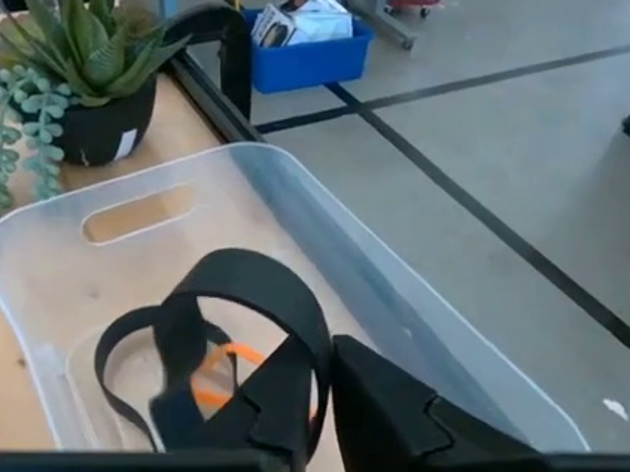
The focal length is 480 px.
> What about the small potted plant at x=81, y=58, within 40 centimetres of the jaw tips? Return a boolean.
true
